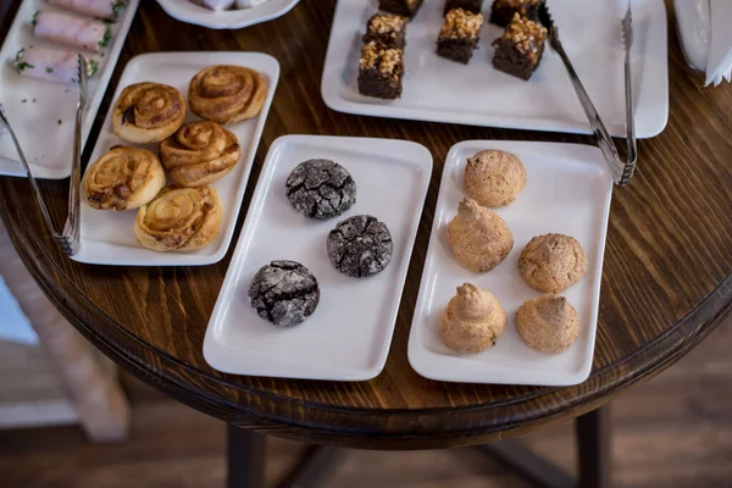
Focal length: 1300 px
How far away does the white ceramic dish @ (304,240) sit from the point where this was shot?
The camera is 43.1 in from the white ceramic dish @ (304,240).
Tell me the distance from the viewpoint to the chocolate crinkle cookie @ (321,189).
43.0 in, roughly.
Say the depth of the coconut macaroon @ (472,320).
About 39.5 in.
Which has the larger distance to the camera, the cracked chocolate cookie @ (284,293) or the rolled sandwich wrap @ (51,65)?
I think the rolled sandwich wrap.
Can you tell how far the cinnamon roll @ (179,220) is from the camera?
42.5 in.
